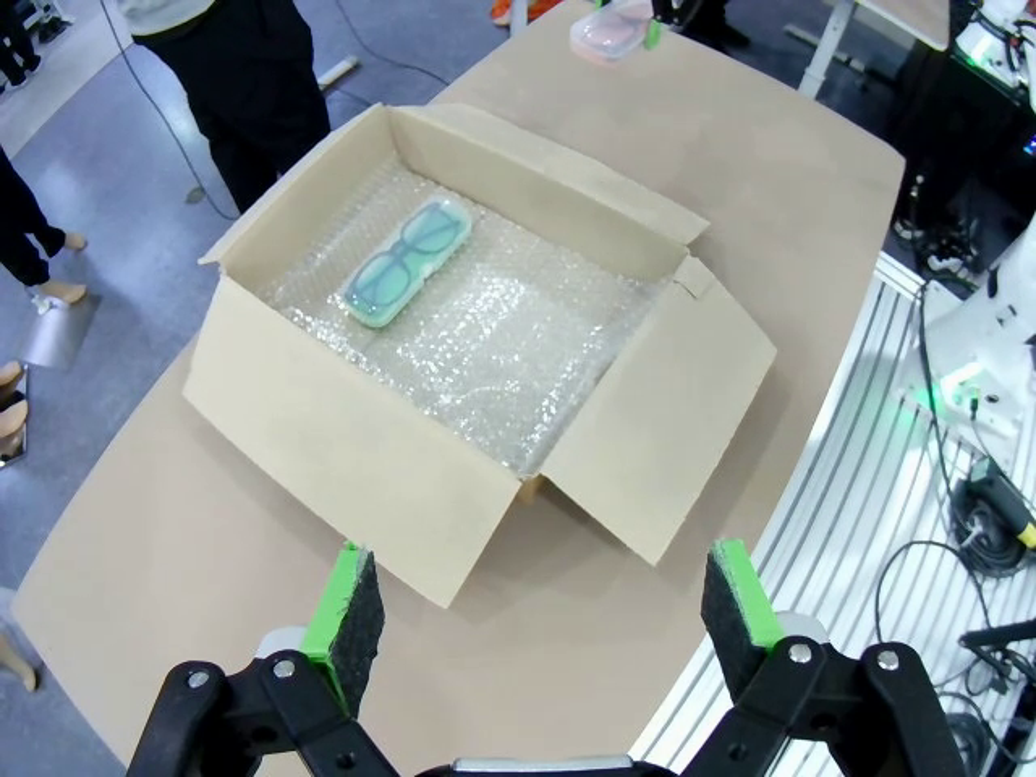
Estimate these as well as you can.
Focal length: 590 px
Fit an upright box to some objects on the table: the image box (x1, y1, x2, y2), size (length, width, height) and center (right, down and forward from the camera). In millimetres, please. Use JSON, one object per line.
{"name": "open cardboard box", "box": [185, 105, 775, 607], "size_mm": [496, 440, 98], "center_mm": [-40, -63, 528]}

